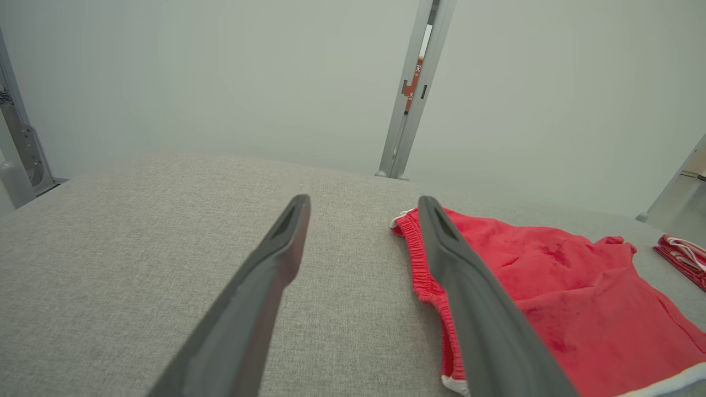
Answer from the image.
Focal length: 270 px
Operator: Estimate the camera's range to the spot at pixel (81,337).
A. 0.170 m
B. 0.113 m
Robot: A
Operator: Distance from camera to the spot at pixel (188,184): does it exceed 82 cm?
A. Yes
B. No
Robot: B
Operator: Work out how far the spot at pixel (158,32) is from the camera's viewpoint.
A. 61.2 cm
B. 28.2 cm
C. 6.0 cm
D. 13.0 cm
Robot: A
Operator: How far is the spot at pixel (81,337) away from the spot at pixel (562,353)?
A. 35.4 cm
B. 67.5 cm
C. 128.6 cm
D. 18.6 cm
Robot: A
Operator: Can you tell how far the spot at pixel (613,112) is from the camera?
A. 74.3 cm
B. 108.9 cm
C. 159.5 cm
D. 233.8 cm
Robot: A
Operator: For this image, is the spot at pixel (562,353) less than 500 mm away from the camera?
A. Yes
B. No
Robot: A
